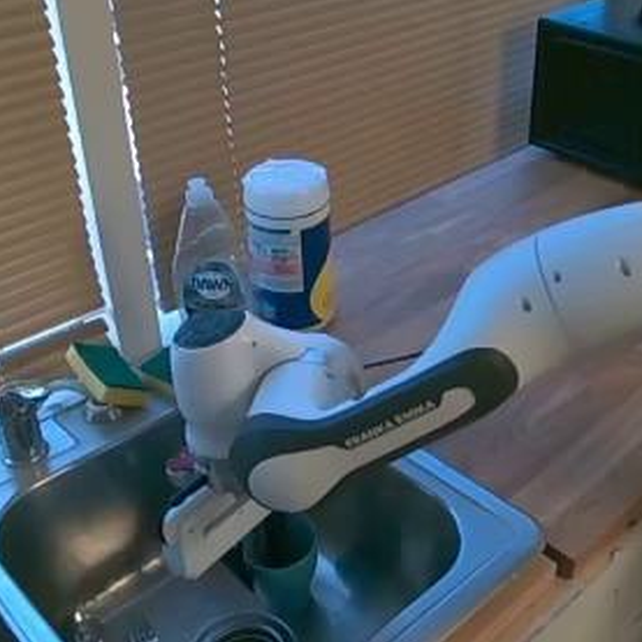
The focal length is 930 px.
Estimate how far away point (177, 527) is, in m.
0.892
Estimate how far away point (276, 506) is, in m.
0.790
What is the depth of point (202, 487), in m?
0.918
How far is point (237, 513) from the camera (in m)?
0.950
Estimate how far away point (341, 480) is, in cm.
78.0
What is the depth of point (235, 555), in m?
0.981
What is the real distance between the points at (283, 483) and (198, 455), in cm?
15.6
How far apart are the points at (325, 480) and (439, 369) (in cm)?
13.9
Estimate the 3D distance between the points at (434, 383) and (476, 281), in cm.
9.6
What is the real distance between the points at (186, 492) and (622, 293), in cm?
45.7
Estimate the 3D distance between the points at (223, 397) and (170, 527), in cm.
15.0
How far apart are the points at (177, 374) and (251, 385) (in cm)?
6.8
